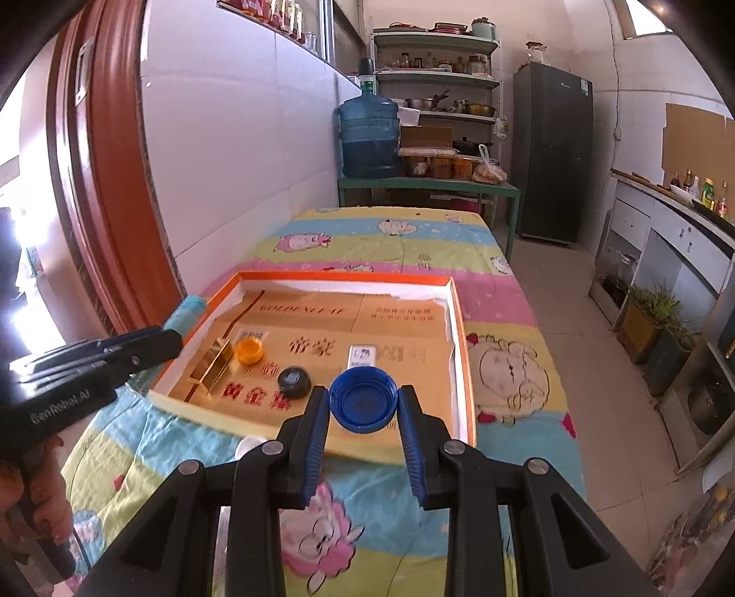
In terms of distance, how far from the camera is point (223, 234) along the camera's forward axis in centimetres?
46.9

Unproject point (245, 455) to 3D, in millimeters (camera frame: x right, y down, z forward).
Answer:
(-36, 41, 74)

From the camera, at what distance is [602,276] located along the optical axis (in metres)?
1.174

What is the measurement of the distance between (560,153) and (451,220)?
5.944 feet

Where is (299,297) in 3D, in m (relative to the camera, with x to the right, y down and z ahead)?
(-0.088, -0.032, 0.375)

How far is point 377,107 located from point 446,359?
1174 millimetres

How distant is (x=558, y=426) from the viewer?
19.6cm

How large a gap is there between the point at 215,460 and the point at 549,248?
2.367 m

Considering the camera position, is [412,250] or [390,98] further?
[390,98]

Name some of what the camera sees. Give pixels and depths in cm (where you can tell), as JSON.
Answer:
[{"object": "gold block", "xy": [214, 368], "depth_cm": 25.7}, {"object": "water jug", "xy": [368, 138]}, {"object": "white lighter", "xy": [363, 356], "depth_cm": 26.2}, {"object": "cartoon-print cloth", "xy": [414, 248], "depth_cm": 50.1}, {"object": "orange cap", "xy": [249, 352], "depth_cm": 27.6}, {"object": "blue bottle cap", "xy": [363, 400], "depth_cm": 12.3}]

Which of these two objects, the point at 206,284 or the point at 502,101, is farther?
the point at 502,101

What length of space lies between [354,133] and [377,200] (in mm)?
875

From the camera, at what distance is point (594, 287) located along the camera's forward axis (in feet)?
4.018

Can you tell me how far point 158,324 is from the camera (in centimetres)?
34.1

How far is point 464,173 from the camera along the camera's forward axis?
1.103 meters

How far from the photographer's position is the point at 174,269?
0.361 metres

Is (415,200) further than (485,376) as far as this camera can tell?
Yes

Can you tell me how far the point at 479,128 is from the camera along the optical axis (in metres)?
1.829
